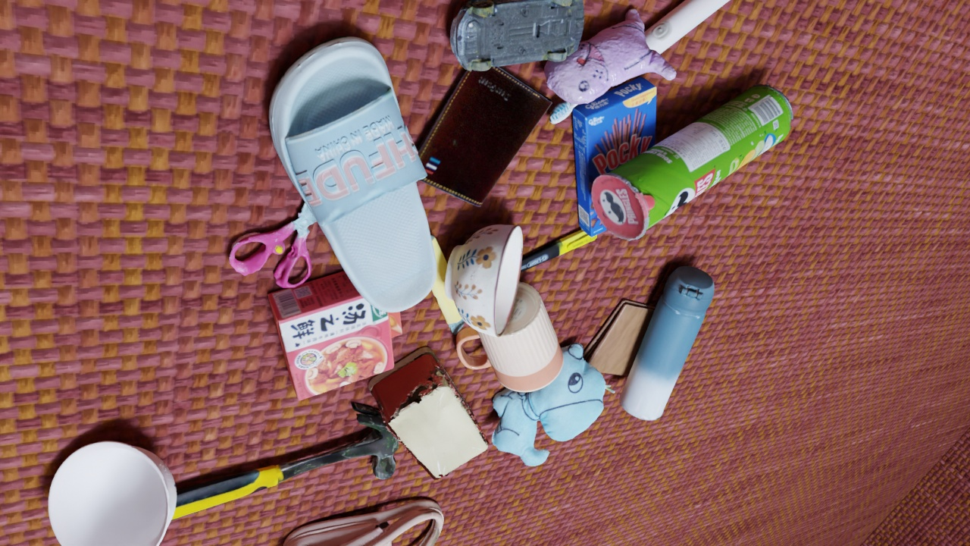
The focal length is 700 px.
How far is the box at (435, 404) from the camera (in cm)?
81.4
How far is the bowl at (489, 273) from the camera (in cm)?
70.0
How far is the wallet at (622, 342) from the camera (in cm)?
95.0
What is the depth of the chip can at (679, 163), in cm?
71.6
